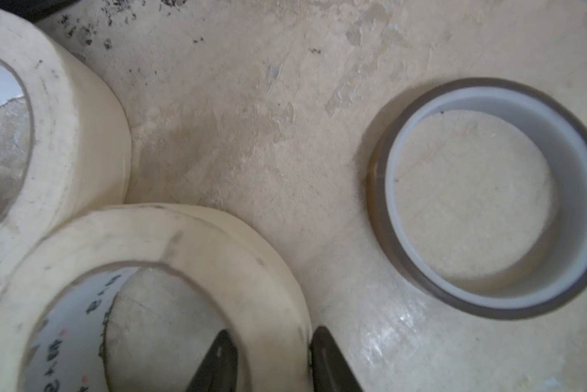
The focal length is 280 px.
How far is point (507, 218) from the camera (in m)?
0.122
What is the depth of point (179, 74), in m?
0.146
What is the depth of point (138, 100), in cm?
14.5
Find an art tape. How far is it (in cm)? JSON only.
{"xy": [517, 103], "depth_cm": 11.7}
